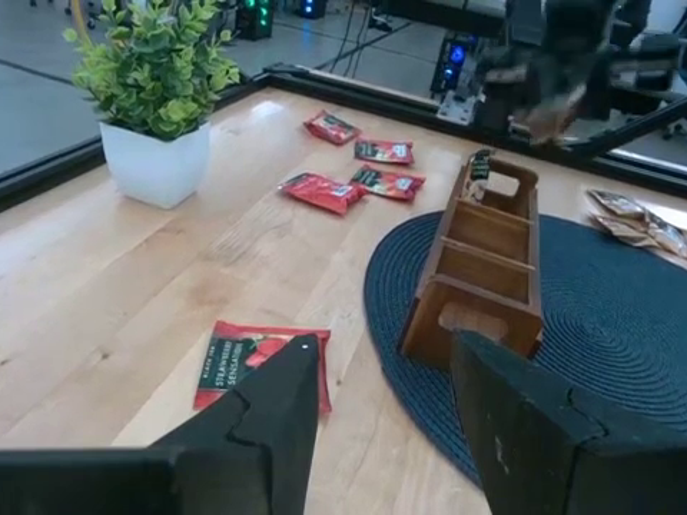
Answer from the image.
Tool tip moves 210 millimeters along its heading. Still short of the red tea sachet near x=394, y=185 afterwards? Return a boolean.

true

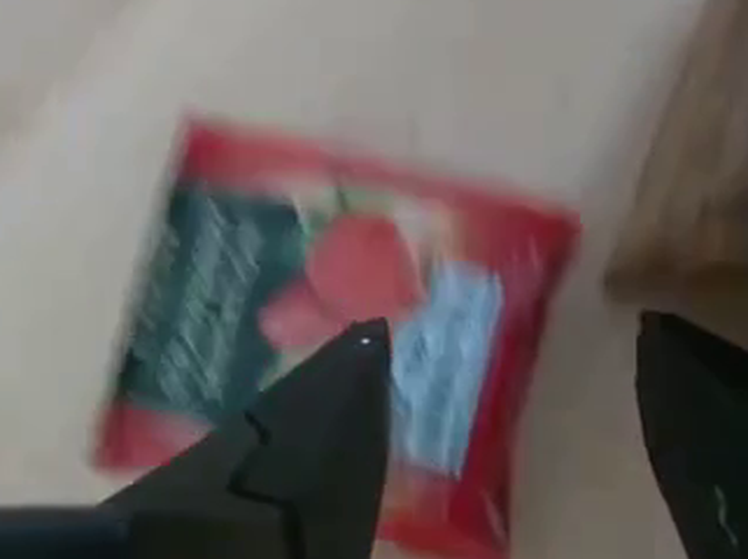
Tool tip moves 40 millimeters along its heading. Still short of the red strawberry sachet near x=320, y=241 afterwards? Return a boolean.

false

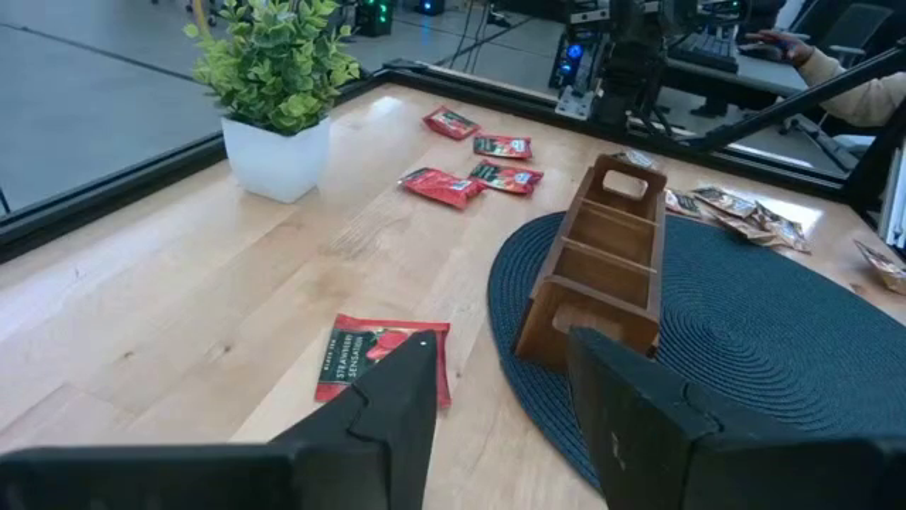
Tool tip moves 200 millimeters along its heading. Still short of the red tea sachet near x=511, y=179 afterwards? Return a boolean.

true

